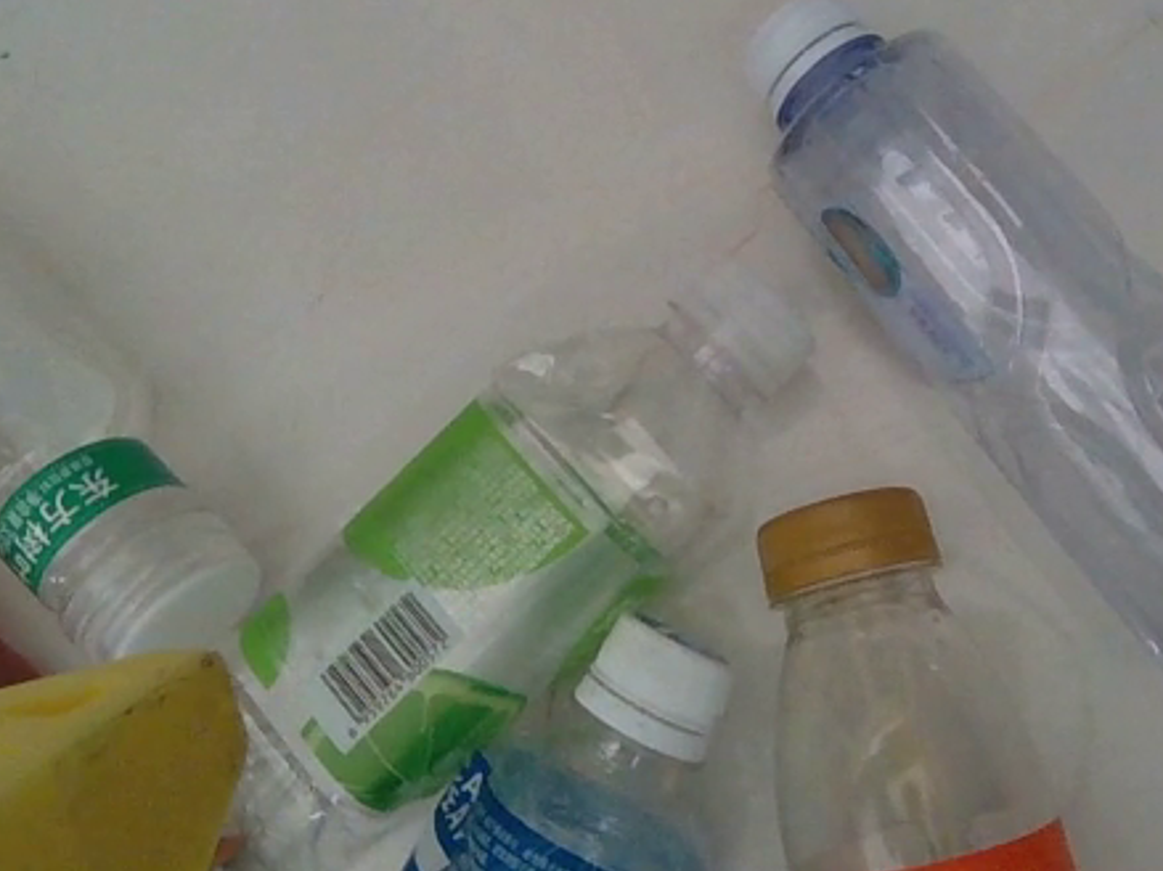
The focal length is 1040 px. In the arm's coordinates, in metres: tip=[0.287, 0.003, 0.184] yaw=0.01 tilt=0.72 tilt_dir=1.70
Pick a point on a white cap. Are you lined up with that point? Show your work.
White cap: pixel (650, 687)
Spot straight below the gripper: (813, 647)
Offset right in the image ≈ -0.033 m
Offset up in the image ≈ -0.008 m
Image right, in the arm's axes = (cos(yaw), sin(yaw)) = (cos(0.01), sin(0.01)) = (1.000, 0.010)
Image up, in the arm's axes = (-sin(yaw), cos(yaw)) = (-0.010, 1.000)
Move = offset right × image right + offset up × image up = -0.033 × (1.000, 0.010) + (-0.008) × (-0.010, 1.000) = (-0.033, -0.008) m
New position = tip + move = (0.287, 0.003) + (-0.033, -0.008) = (0.254, -0.005) m
Length of the move = √((-0.033)² + (-0.008)²) = 0.034 m
Lined up (within 0.02 m)? 0.034 ≥ 0.02, so no
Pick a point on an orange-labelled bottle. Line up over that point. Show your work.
Orange-labelled bottle: pixel (928, 851)
Spot straight below the gripper: (813, 647)
Offset right in the image ≈ 0.023 m
Offset up in the image ≈ -0.036 m
Image right, in the arm's axes = (cos(yaw), sin(yaw)) = (cos(0.01), sin(0.01)) = (1.000, 0.010)
Image up, in the arm's axes = (-sin(yaw), cos(yaw)) = (-0.010, 1.000)
Move = offset right × image right + offset up × image up = 0.023 × (1.000, 0.010) + (-0.036) × (-0.010, 1.000) = (0.023, -0.036) m
New position = tip + move = (0.287, 0.003) + (0.023, -0.036) = (0.310, -0.033) m
Length of the move = √(0.023² + (-0.036)²) = 0.043 m
Lined up to begin with (within 0.02 m)? 0.043 ≥ 0.02, so no
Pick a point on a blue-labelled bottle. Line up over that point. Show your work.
Blue-labelled bottle: pixel (1151, 454)
Spot straight below the gripper: (813, 647)
Offset right in the image ≈ 0.070 m
Offset up in the image ≈ 0.039 m
Image right, in the arm's axes = (cos(yaw), sin(yaw)) = (cos(0.01), sin(0.01)) = (1.000, 0.010)
Image up, in the arm's axes = (-sin(yaw), cos(yaw)) = (-0.010, 1.000)
Move = offset right × image right + offset up × image up = 0.070 × (1.000, 0.010) + 0.039 × (-0.010, 1.000) = (0.070, 0.040) m
New position = tip + move = (0.287, 0.003) + (0.070, 0.040) = (0.357, 0.043) m
Length of the move = √(0.070² + 0.040²) = 0.081 m
Lined up to begin with (within 0.02 m)? 0.081 ≥ 0.02, so no
